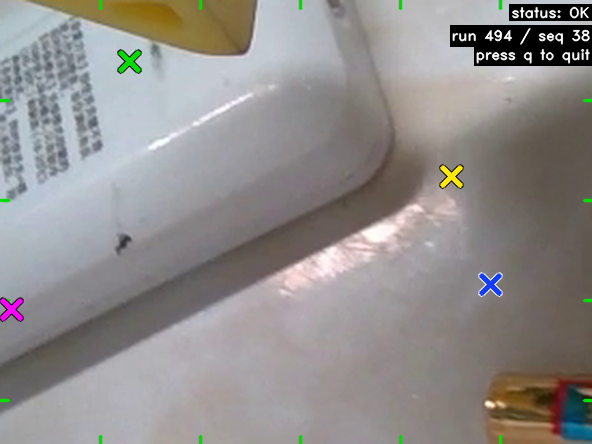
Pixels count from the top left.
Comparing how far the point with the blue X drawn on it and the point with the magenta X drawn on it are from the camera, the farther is the point with the magenta X drawn on it.
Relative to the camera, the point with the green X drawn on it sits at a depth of 13 centimeters.
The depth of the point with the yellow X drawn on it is 12 centimeters.
